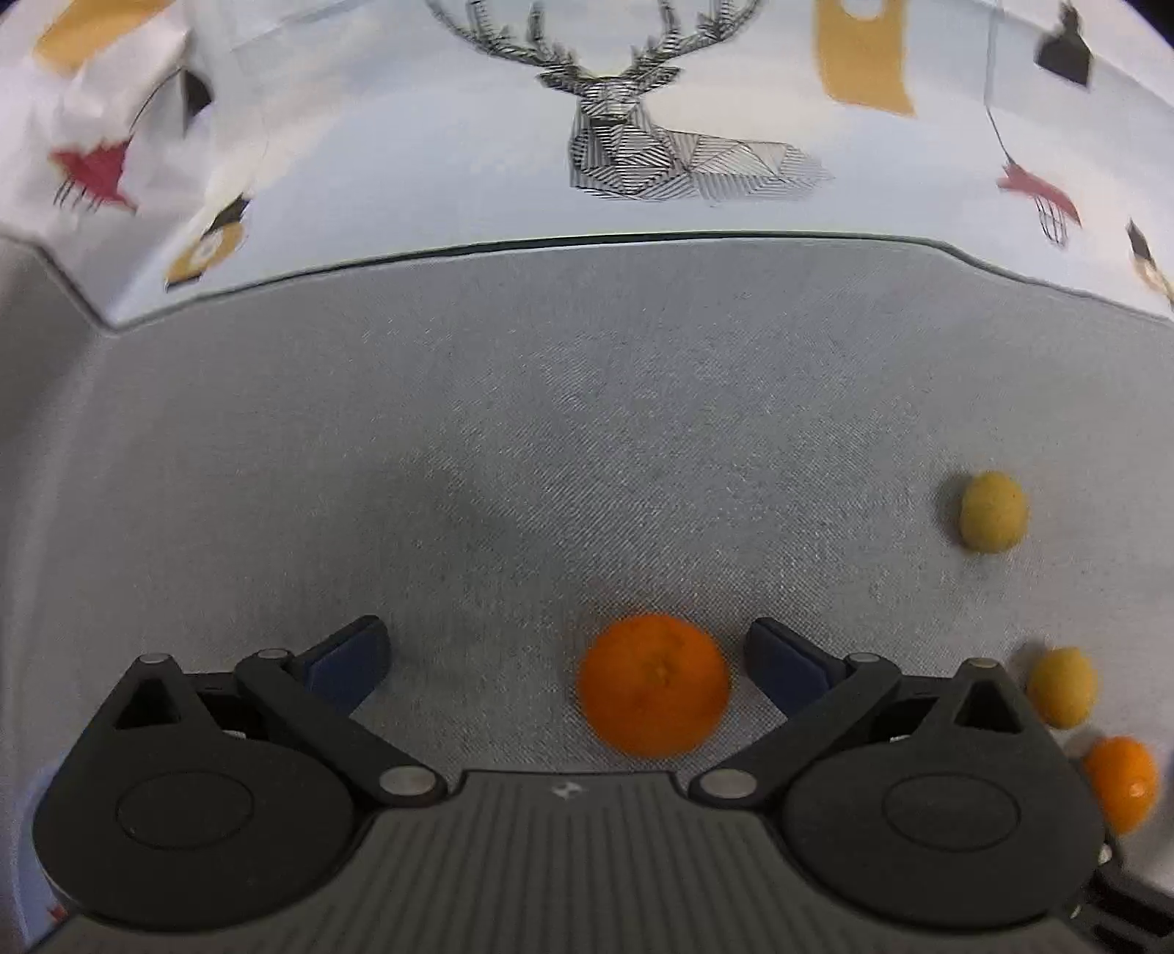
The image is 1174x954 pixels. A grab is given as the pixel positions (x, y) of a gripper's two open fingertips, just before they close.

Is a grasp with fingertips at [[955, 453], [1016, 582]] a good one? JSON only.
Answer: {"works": true}

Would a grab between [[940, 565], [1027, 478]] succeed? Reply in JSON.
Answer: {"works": true}

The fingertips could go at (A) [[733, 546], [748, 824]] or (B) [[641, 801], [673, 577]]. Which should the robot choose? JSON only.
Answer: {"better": "B", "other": "slips"}

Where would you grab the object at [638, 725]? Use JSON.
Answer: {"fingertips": [[623, 580], [679, 794]]}

